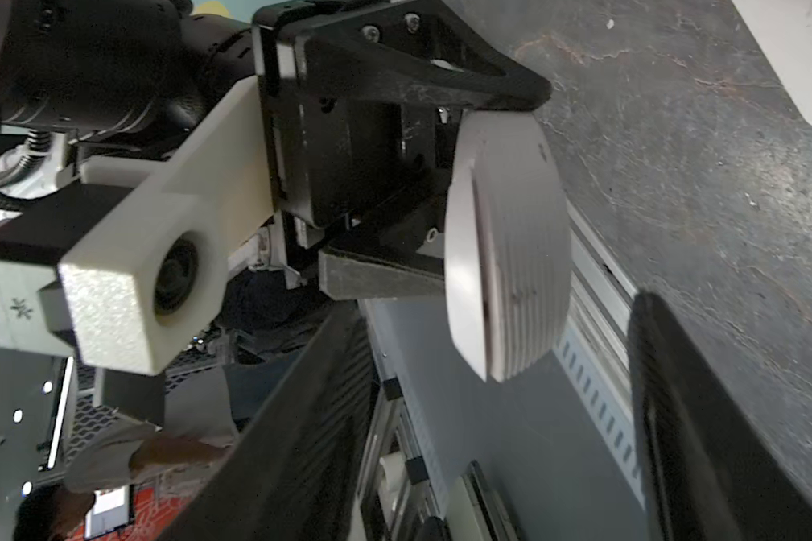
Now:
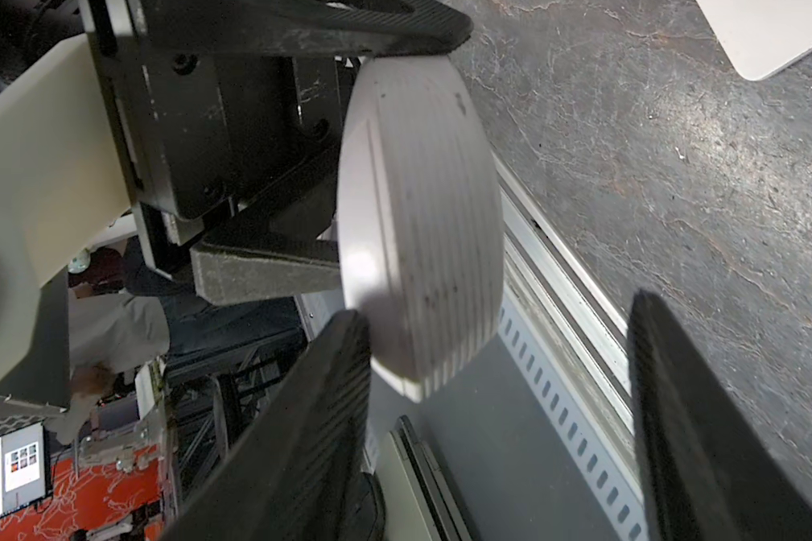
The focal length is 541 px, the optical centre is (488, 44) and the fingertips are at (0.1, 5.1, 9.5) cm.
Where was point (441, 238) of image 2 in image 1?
[525, 253]
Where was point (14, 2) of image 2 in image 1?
[191, 45]
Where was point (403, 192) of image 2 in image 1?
[498, 215]
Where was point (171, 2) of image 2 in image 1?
[325, 58]
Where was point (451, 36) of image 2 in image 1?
[535, 97]
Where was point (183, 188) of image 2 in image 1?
[318, 202]
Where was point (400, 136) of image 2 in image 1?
[496, 174]
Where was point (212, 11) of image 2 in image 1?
[352, 66]
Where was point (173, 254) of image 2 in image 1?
[302, 255]
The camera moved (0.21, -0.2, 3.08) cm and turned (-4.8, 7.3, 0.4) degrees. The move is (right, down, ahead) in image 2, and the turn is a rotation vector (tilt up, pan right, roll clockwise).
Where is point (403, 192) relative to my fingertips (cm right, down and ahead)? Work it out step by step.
Match in image 1: (498, 215)
Lens distortion: small, but non-square pixels can throw off triangulation
Depth: about 9.9 cm
Right of the camera: about -1.6 cm
Down from the camera: about 2.5 cm
Offset = (right, down, depth) - fingertips = (-1.6, 2.5, 9.9) - (0.1, 5.1, 9.5) = (-1.7, -2.6, 0.4) cm
Between the fingers? no
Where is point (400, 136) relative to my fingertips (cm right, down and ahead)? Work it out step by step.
Match in image 1: (496, 174)
Lens distortion: small
With the camera's turn undone = (496, 174) rotated by (4.8, -7.3, -0.4) degrees = (428, 128)
Shift in x = 428 - 400 = 28 px
Pixels from centre = 428 - 488 = -60 px
Depth = (focal length * move right - pixels from centre * move ahead) / shift = (541 * 0.21 - (-60) * 3.08) / 28 = (113.61 - (-184.8)) / 28 = 298.41 / 28 = 10.7 cm
Right of the camera = (x - centre x) * depth / focal length = (400 - 488) * 10.7 / 541 = -1.7 cm
Down from the camera = (y - centre y) * depth / focal length = (136 - 44) * 10.7 / 541 = 1.8 cm
Offset = (right, down, depth) - fingertips = (-1.7, 1.8, 10.7) - (0.1, 5.1, 9.5) = (-1.8, -3.3, 1.2) cm
Between the fingers? no
